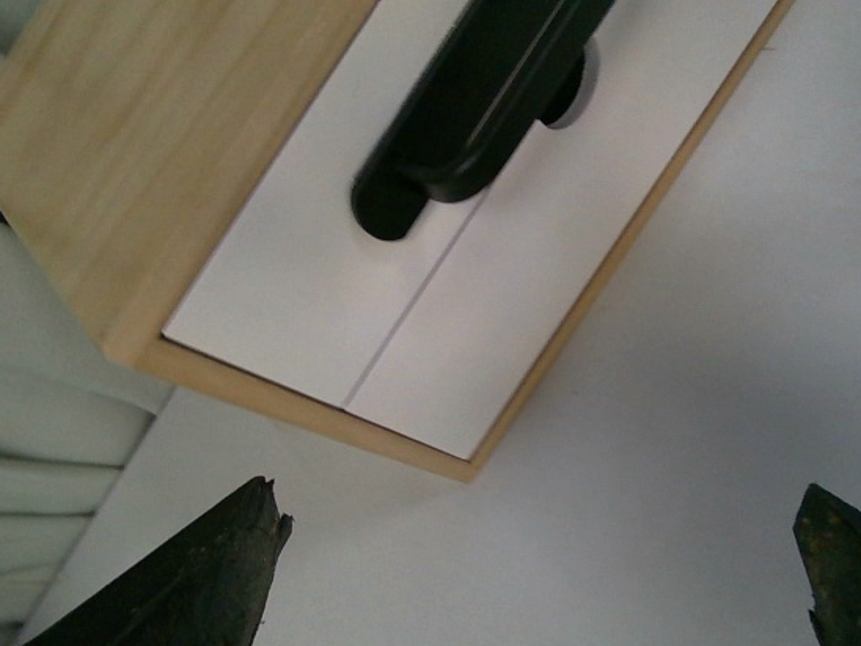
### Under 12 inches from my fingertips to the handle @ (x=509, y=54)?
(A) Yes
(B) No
A

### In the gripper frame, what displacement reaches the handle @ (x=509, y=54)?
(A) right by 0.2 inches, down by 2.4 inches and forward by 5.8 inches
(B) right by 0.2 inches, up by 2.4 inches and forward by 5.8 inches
B

